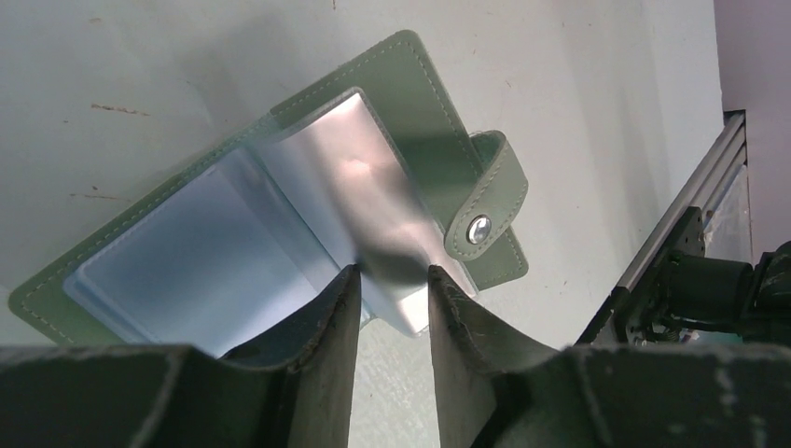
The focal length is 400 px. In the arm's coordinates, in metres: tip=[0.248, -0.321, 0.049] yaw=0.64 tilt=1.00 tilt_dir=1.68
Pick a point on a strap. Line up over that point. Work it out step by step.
Strap: pixel (492, 204)
Where the gripper would land: (393, 273)
Offset right in the image ≈ 0.014 m
Offset up in the image ≈ 0.026 m
Image right, in the arm's axes = (cos(yaw), sin(yaw)) = (cos(0.64), sin(0.64)) = (0.802, 0.597)
Image up, in the arm's axes = (-sin(yaw), cos(yaw)) = (-0.597, 0.802)
Move = offset right · image right + offset up · image up = 0.014 · (0.802, 0.597) + 0.026 · (-0.597, 0.802) = (-0.004, 0.029) m
New position = tip + move = (0.248, -0.321) + (-0.004, 0.029) = (0.244, -0.292) m
Length of the move = √((-0.004)² + 0.029²) = 0.029 m
Lined up to begin with (within 0.02 m)? 0.029 ≥ 0.02, so no
